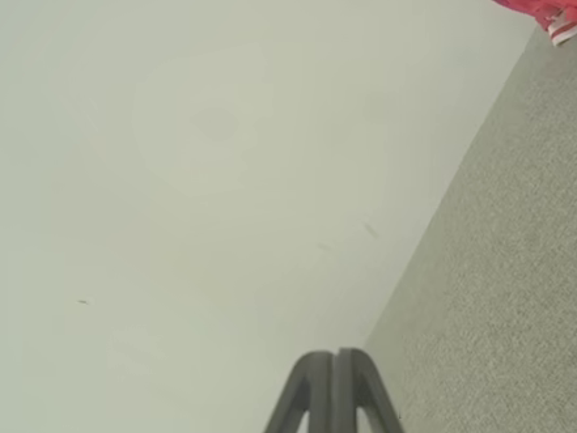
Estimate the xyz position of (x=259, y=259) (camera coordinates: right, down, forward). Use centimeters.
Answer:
(-2.5, 4.0, 60.5)

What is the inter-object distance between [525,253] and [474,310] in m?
0.045

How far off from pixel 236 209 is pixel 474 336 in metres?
0.301

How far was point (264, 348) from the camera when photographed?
644 mm

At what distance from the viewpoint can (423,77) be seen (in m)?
0.583

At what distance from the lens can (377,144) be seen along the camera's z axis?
1.955 ft

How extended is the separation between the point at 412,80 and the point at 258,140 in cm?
14.3

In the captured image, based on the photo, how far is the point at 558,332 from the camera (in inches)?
10.28

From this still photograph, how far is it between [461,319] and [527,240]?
0.202ft

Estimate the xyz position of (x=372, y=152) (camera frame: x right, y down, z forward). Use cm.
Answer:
(7.7, -5.7, 60.1)

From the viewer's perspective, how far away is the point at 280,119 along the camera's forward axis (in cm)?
56.9

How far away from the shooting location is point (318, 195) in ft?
1.962

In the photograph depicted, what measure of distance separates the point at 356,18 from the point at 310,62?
0.164 feet

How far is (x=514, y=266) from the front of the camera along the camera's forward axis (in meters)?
0.329

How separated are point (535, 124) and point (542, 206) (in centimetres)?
7.7

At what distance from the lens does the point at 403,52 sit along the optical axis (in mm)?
575

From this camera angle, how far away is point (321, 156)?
23.09 inches

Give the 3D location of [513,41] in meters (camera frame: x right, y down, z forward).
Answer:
(0.197, -0.151, 0.582)
